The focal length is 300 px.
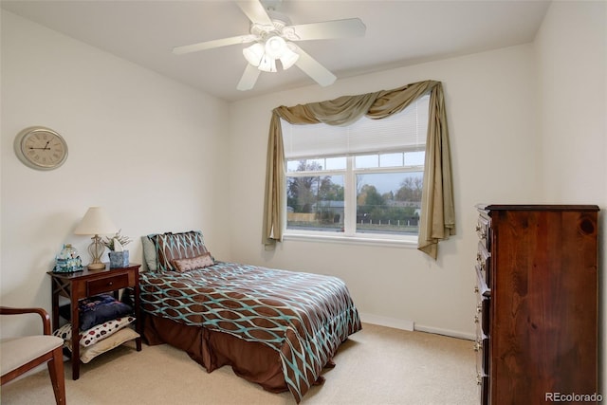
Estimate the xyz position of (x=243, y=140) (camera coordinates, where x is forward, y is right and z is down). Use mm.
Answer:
(4195, -856, -877)

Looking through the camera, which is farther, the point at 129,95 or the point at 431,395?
the point at 129,95

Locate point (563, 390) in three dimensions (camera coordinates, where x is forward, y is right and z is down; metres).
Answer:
(1.28, 1.13, 0.82)

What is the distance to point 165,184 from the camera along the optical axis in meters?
3.44

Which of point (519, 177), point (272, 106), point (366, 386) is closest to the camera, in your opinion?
point (366, 386)

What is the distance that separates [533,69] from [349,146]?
179 centimetres

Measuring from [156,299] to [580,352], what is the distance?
9.61 feet

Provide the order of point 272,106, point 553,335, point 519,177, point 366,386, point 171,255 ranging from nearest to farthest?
point 553,335
point 366,386
point 519,177
point 171,255
point 272,106

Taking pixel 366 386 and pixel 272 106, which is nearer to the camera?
pixel 366 386

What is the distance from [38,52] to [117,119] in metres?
0.73

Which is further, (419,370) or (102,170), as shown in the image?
(102,170)

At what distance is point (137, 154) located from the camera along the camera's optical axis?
3.15 meters

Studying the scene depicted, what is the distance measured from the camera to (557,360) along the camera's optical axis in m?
1.29

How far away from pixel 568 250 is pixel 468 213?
161 cm

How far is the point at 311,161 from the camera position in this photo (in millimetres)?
3809

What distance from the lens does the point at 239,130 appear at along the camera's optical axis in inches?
167

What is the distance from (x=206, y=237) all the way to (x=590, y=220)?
12.2 ft

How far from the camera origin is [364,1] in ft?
6.88

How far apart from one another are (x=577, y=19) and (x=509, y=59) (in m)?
1.13

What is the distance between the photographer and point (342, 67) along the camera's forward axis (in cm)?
316

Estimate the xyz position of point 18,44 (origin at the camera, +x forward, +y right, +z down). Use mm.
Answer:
(2285, -2208, -1227)

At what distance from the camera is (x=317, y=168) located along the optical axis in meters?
3.77

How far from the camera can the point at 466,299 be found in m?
2.87
